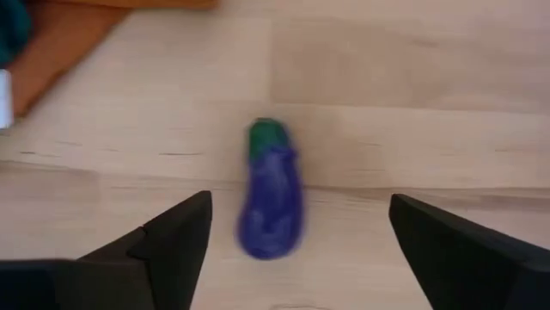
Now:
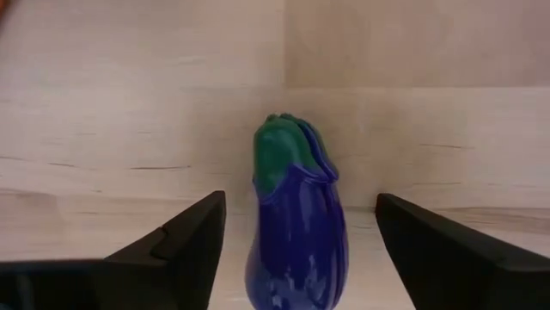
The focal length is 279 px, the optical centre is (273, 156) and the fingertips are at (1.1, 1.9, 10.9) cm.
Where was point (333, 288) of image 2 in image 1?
[289, 231]
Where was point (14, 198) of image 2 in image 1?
[66, 174]
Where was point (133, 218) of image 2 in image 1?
[155, 192]
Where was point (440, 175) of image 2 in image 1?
[370, 164]
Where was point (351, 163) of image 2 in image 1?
[313, 154]
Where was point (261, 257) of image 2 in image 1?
[252, 205]
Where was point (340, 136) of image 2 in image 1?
[305, 135]
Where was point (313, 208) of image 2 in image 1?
[281, 173]
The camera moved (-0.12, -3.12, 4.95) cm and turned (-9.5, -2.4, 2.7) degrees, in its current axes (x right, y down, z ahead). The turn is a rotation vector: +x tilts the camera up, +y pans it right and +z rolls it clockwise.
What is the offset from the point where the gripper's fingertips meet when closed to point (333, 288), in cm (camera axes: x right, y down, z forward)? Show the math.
Match in image 1: (289, 231)
Lens distortion: small
Corrected for the turn = (289, 231) rotated by (9.5, 2.4, -2.7) degrees = (302, 182)
Parallax in y = 182 − 288 = -106 px
Pixels from centre = 182 − 156 = 26 px
Depth = (focal length × move down − pixels from centre × move ahead) ÷ parallax = (279 × (-3.12) − 26 × 4.95) ÷ (-106) = (-870.48 − 128.7) ÷ (-106) = -999.18 ÷ (-106) = 9.4 cm
Right of the camera = (x − centre x) × depth ÷ focal length = (333 − 273) × 9.4 ÷ 279 = 2.0 cm
Down from the camera = (y − centre y) × depth ÷ focal length = (288 − 156) × 9.4 ÷ 279 = 4.4 cm
From the fingertips = (right, down, depth) − fingertips = (2.0, 4.4, 9.4) − (1.1, 1.9, 10.9) = (0.9, 2.5, -1.5) cm
Is that point where the fingertips would close? no
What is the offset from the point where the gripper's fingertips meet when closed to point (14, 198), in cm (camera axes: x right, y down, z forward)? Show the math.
Match in image 1: (66, 174)
Lens distortion: small
Corrected for the turn = (66, 174) rotated by (9.5, 2.4, -2.7) degrees = (84, 137)
Parallax in x = 84 − 14 = 70 px
Pixels from centre = 84 − 273 = -189 px
Depth = (focal length × move right − pixels from centre × move ahead) ÷ parallax = (279 × (-0.12) − (-189) × 4.95) ÷ 70 = (-33.48 − (-935.55)) ÷ 70 = 902.07 ÷ 70 = 12.9 cm
Right of the camera ≈ -12.2 cm
Down from the camera ≈ 2.0 cm
From the fingertips = (right, down, depth) − fingertips = (-12.2, 2.0, 12.9) − (1.1, 1.9, 10.9) = (-13.3, 0.1, 2.0) cm
Is that point where the fingertips would close? no
